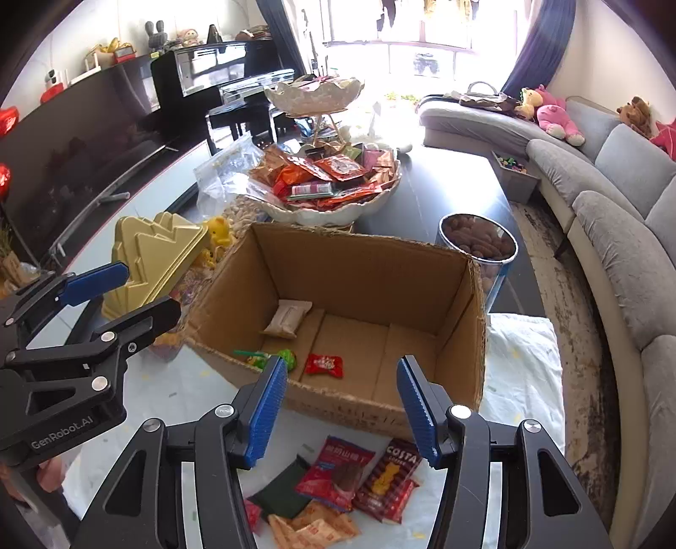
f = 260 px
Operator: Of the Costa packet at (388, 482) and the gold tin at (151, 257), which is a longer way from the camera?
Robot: the gold tin
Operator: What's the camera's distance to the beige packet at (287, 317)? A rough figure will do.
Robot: 32 cm
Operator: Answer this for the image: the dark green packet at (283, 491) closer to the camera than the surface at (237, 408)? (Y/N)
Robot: N
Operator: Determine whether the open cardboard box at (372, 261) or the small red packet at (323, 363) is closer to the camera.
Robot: the open cardboard box
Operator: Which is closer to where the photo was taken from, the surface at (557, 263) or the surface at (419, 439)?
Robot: the surface at (419, 439)
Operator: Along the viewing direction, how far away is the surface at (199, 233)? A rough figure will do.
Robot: 35 cm
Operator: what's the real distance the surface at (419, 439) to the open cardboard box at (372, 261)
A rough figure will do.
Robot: 19 cm
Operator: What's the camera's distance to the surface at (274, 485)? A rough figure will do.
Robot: 21 cm
